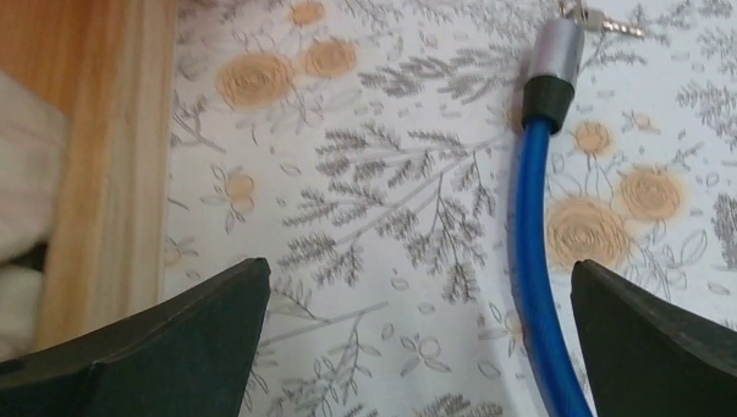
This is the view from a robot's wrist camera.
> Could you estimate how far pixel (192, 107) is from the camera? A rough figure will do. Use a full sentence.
Along the camera's viewing axis, pixel (192, 107) is 273 mm out.
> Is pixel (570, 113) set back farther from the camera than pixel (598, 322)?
Yes.
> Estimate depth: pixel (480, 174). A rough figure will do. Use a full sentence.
Pixel (480, 174) appears at a camera distance of 242 mm.
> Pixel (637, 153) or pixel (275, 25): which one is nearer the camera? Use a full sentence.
Of the two, pixel (637, 153) and pixel (275, 25), the one nearest the camera is pixel (637, 153).
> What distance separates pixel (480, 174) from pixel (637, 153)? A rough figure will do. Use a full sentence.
The distance from pixel (480, 174) to pixel (637, 153) is 79 mm.
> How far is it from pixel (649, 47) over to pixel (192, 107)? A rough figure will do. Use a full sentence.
From pixel (649, 47) to pixel (192, 107) it is 247 mm.
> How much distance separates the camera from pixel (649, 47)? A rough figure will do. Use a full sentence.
Pixel (649, 47) has a depth from the camera of 276 mm.
